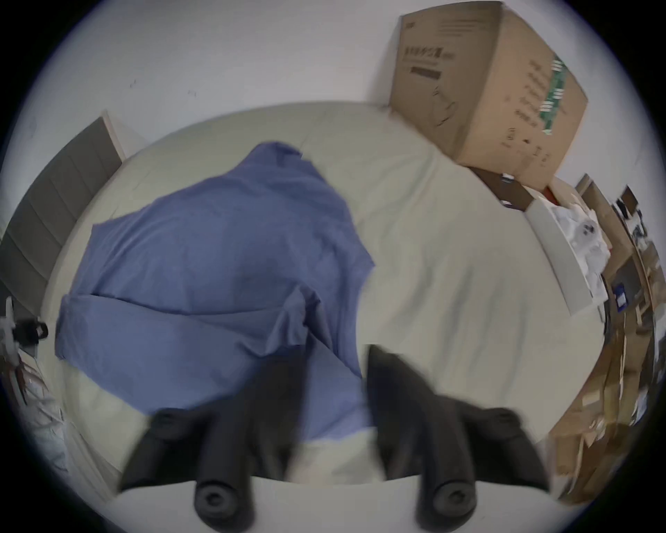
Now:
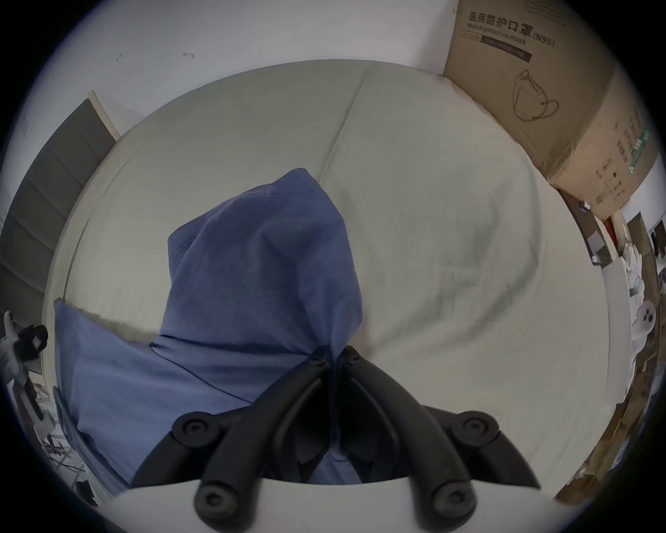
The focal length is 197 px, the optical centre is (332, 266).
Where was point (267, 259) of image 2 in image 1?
[267, 196]
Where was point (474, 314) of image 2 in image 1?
[364, 209]
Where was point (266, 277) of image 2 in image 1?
[266, 201]
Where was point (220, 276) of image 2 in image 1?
[244, 204]
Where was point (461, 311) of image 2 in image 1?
[356, 207]
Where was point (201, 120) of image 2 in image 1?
[216, 146]
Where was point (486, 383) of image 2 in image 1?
[378, 236]
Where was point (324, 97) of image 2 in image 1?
[295, 133]
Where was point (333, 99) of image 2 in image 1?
[300, 135]
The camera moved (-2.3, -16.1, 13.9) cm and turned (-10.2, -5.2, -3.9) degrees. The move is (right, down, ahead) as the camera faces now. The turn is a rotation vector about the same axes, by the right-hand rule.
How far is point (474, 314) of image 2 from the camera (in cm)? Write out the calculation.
Same point in image 1: (364, 209)
Lens distortion: too large to triangulate
Depth: about 11.4 cm
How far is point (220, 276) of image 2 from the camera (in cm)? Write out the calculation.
Same point in image 1: (244, 204)
Lens distortion: too large to triangulate
Depth: about 12.6 cm
